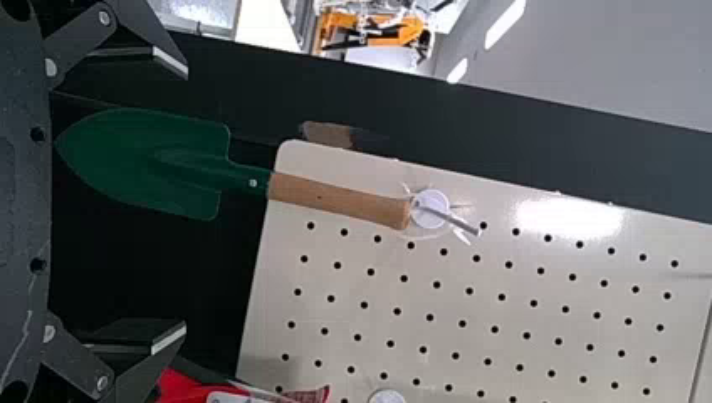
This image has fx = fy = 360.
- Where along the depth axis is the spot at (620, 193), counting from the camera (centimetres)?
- 33.0 cm
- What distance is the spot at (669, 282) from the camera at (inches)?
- 12.6 in
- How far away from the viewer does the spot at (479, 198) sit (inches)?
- 12.4 in
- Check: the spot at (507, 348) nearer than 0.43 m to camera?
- yes
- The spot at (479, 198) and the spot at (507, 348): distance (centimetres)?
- 13.5 cm
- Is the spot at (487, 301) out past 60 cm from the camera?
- no
